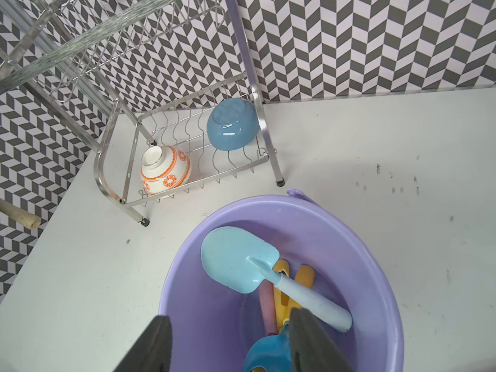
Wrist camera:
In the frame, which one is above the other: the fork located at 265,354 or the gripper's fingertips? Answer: In the frame, the gripper's fingertips are above the fork located at 265,354.
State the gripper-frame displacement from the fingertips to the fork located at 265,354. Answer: Roughly 2.0 inches right, 6.9 inches down and 3.6 inches forward.
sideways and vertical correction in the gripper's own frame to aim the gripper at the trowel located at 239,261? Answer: Aligning the claw with the trowel located at 239,261 in the gripper's own frame takes 1.1 inches right and 4.7 inches down.
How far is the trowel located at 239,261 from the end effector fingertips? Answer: 8.0 inches, roughly.
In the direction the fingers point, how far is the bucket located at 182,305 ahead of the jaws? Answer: Approx. 4.5 inches.
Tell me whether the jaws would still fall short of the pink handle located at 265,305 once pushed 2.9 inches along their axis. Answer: Yep.
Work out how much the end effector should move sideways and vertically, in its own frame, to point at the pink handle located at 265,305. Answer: The in-plane displacement from the gripper axis to the pink handle located at 265,305 amounts to 2.6 inches right and 7.7 inches down.
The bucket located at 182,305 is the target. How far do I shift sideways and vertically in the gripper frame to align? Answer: To line the gripper up with the bucket located at 182,305 in its own frame, it should move 1.4 inches left and 5.4 inches down.
